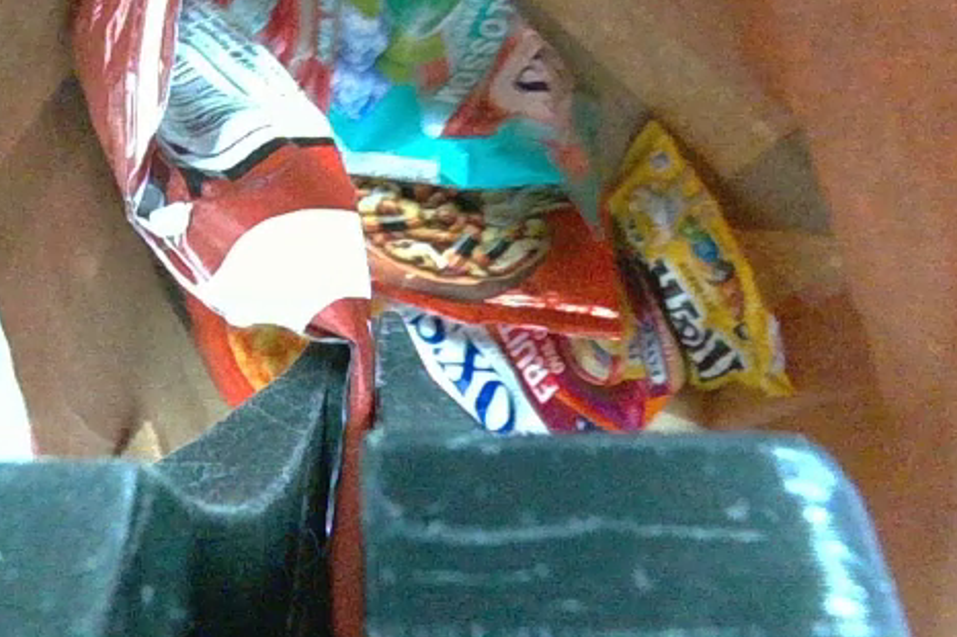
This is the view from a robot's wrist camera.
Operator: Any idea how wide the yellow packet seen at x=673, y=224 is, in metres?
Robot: 0.037
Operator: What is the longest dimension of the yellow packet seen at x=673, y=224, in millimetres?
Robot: 117
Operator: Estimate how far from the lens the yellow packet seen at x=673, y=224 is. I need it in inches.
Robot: 13.3
